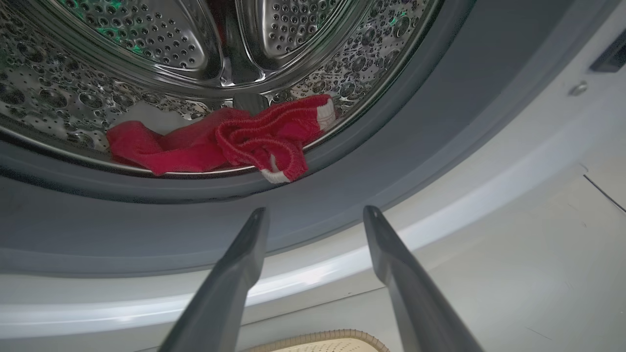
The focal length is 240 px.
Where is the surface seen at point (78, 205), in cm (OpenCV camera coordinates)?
(-15.2, 2.2, 14.9)

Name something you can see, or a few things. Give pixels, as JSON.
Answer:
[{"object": "steel drum", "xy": [146, 39]}]

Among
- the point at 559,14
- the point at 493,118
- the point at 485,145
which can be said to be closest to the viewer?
the point at 559,14

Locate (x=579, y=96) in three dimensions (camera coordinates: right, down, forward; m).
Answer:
(0.129, -0.037, 0.109)

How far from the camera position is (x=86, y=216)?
14.6 cm

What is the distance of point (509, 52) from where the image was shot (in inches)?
3.13

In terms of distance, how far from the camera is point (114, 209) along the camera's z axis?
0.156 metres

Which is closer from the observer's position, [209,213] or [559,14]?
[559,14]

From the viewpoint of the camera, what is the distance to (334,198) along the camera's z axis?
14.7 centimetres

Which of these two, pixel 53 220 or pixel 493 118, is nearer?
pixel 493 118

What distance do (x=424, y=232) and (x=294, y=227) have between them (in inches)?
4.24

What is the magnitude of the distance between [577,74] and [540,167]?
0.219 ft

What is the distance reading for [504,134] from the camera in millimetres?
121

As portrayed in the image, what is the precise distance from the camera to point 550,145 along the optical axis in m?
0.134

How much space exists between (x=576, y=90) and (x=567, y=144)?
40 mm

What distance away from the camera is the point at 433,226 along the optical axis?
185mm

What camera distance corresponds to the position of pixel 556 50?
0.072 meters
